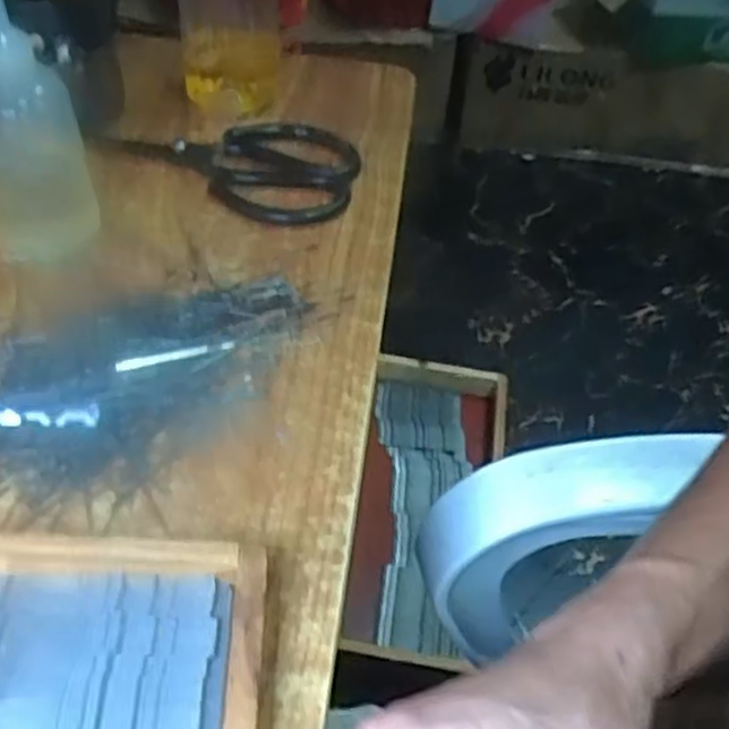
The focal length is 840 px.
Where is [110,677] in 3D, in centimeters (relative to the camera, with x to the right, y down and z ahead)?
(-9.8, 12.1, 31.4)

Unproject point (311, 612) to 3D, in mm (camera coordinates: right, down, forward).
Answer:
(-23, 106, 351)

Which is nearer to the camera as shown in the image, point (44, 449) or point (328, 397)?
point (44, 449)

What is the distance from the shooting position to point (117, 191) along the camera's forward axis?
0.537 m

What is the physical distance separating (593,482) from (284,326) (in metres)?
0.214

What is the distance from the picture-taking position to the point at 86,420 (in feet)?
1.321

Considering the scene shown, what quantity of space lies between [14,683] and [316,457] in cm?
16.7

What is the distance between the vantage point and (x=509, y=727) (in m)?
0.234

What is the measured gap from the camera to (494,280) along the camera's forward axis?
5.551 ft

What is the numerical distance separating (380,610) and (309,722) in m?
0.645

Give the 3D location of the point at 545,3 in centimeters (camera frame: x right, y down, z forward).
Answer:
(38.5, -77.1, 189.1)

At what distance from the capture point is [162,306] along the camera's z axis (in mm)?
469

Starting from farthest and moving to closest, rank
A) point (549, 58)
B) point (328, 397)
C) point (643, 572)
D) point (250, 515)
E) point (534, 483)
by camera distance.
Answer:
1. point (549, 58)
2. point (534, 483)
3. point (328, 397)
4. point (250, 515)
5. point (643, 572)

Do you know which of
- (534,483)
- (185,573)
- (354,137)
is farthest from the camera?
(354,137)

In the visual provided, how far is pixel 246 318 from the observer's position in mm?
464

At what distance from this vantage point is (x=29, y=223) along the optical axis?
1.636 ft

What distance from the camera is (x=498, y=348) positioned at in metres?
1.556

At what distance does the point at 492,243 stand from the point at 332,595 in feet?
4.890

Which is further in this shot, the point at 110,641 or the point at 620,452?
the point at 620,452

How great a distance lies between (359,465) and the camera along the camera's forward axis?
16.07 inches

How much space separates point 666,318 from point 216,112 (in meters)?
1.233

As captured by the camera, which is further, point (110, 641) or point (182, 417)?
point (182, 417)

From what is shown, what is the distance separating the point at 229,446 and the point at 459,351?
1158 millimetres
